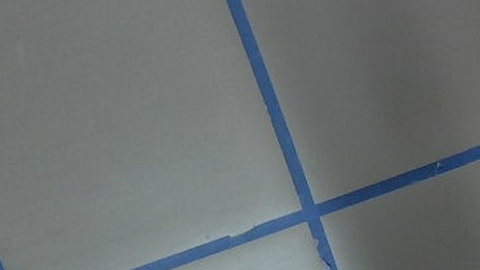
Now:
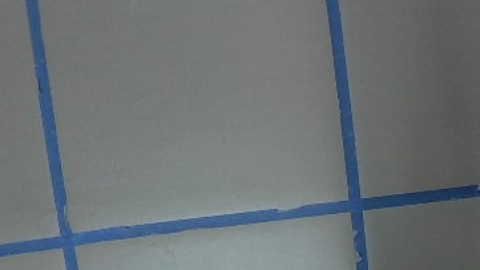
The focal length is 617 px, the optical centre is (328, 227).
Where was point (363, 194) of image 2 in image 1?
[316, 200]
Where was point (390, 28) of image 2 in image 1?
[302, 13]
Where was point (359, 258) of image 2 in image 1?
[328, 267]
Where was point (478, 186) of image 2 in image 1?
[436, 163]
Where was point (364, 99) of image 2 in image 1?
[293, 96]
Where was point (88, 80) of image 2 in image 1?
out of view
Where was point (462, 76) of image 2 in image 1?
[392, 47]
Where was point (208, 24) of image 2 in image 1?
[105, 55]
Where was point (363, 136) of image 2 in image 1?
[301, 137]
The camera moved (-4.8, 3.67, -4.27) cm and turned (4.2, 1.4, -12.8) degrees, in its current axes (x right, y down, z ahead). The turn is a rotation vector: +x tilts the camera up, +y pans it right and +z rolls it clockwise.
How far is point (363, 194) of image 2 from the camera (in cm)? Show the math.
Match in image 1: (316, 200)
Lens distortion: small
Corrected for the turn = (316, 200) rotated by (-4.2, -1.4, 12.8) degrees = (302, 241)
Disparity in x = 302 − 363 = -61 px
Pixels from centre = 302 − 328 = -26 px
Depth = (focal length × move right − pixels from centre × move ahead) / disparity = (617 × (-4.8) − (-26) × (-4.27)) / (-61) = (-2961.6 − 111.02) / (-61) = -3072.62 / (-61) = 50.4 cm
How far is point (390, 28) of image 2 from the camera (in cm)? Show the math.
Match in image 1: (302, 13)
Lens distortion: small
Corrected for the turn = (302, 13) rotated by (-4.2, -1.4, 12.8) degrees = (330, 60)
Disparity in x = 330 − 390 = -60 px
Pixels from centre = 330 − 328 = 2 px
Depth = (focal length × move right − pixels from centre × move ahead) / disparity = (617 × (-4.8) − 2 × (-4.27)) / (-60) = (-2961.6 − (-8.54)) / (-60) = -2953.06 / (-60) = 49.2 cm
